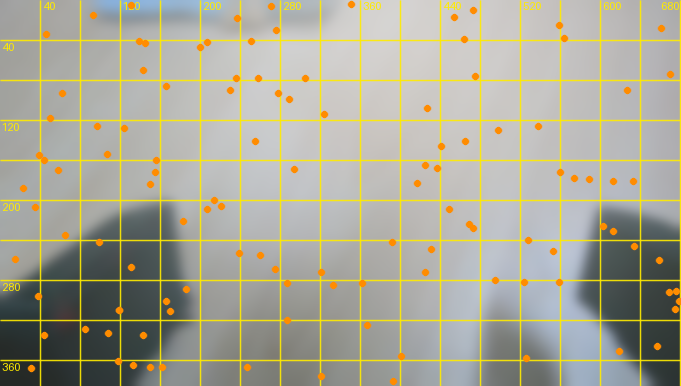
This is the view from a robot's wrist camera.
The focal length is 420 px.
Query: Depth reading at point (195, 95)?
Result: 153 mm.
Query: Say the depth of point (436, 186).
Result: 130 mm.
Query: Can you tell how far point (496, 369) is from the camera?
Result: 101 mm.
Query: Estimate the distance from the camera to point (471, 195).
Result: 128 mm.
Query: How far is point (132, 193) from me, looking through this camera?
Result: 131 mm.
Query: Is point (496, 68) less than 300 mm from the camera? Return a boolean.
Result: True
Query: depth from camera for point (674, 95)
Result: 149 mm.
